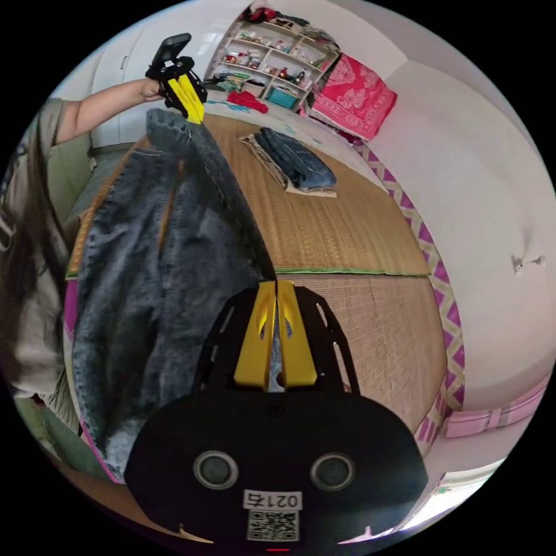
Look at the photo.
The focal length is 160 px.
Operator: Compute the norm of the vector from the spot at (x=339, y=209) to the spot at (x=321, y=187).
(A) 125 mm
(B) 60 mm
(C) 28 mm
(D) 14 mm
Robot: A
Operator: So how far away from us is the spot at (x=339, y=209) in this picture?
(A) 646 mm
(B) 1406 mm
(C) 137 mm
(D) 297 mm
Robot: A
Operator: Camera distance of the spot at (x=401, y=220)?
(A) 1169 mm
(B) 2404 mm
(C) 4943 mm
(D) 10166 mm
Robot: A
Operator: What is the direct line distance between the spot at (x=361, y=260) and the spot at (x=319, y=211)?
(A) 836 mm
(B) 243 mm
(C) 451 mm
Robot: B
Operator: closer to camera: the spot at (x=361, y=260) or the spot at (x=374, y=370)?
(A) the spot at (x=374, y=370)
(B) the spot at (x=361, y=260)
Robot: A
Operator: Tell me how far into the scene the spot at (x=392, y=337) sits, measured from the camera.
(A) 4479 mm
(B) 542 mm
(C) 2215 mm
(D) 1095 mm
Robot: B
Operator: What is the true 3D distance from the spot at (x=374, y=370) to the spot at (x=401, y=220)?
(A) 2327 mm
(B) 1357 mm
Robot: B
